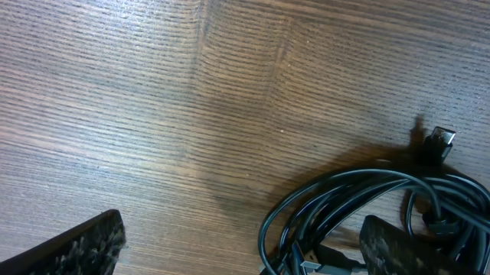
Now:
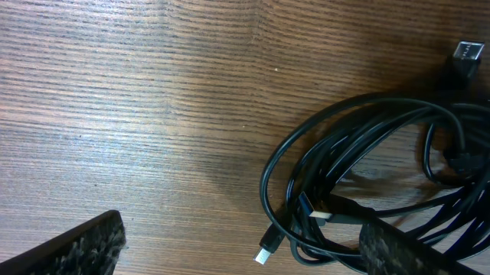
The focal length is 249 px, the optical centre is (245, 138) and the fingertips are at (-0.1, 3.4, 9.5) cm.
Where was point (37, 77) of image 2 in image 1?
[72, 114]
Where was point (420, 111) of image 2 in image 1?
[403, 181]
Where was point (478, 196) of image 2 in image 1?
[455, 258]
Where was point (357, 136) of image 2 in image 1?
[348, 195]
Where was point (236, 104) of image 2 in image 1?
[243, 155]
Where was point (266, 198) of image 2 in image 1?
[262, 244]
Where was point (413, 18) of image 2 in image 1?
[399, 103]
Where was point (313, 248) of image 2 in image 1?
out of view
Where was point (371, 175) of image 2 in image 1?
[358, 229]
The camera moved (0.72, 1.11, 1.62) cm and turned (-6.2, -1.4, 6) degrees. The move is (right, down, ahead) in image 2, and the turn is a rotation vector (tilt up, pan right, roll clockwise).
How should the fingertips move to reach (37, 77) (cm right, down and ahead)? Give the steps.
Same point in image 1: (72, 114)
Lens distortion: small
Corrected for the turn = (72, 114) rotated by (6.2, 1.4, -6) degrees = (76, 105)
Parallax in x = 76 - 37 = 39 px
Pixels from centre = 76 - 245 = -169 px
Depth = (focal length * move right - pixels from centre * move ahead) / parallax = (249 * 0.72 - (-169) * 1.62) / 39 = (179.28 - (-273.78)) / 39 = 453.06 / 39 = 11.6 cm
Right of the camera = (x - centre x) * depth / focal length = (37 - 245) * 11.6 / 249 = -9.7 cm
Down from the camera = (y - centre y) * depth / focal length = (77 - 138) * 11.6 / 249 = -2.8 cm
Offset = (right, down, depth) - fingertips = (-9.7, -2.8, 11.6) - (-0.1, 3.4, 9.5) = (-9.6, -6.2, 2.1) cm
Between the fingers? no
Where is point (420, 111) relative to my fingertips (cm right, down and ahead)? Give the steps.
Same point in image 1: (403, 181)
Lens distortion: small
Corrected for the turn = (403, 181) rotated by (6.2, 1.4, -6) degrees = (412, 137)
Parallax in y = 137 - 111 = 26 px
Pixels from centre = 137 - 138 = -1 px
Depth = (focal length * move down - pixels from centre * move ahead) / parallax = (249 * 1.11 - (-1) * 1.62) / 26 = (276.39 - (-1.62)) / 26 = 278.01 / 26 = 10.7 cm
Right of the camera = (x - centre x) * depth / focal length = (420 - 245) * 10.7 / 249 = 7.5 cm
Down from the camera = (y - centre y) * depth / focal length = (111 - 138) * 10.7 / 249 = -1.2 cm
Offset = (right, down, depth) - fingertips = (7.5, -1.2, 10.7) - (-0.1, 3.4, 9.5) = (7.6, -4.6, 1.2) cm
Between the fingers? no
